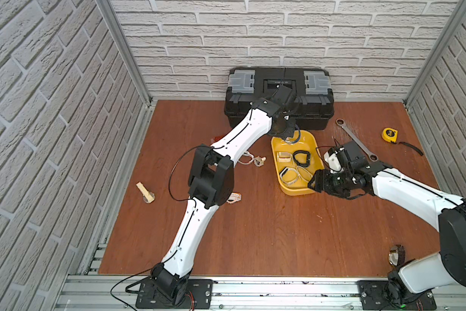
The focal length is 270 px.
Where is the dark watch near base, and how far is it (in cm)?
(397, 254), 77.7 cm
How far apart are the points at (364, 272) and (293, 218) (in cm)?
25.2
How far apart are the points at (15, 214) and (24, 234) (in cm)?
6.1
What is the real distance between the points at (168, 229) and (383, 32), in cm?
101.9
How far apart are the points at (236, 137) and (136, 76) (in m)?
0.713
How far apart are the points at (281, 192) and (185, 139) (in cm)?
44.0
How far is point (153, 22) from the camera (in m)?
0.989
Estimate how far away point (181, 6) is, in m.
0.942
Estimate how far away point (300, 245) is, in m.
0.846
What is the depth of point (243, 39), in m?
1.044
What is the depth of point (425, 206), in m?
0.513
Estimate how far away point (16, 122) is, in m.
0.599
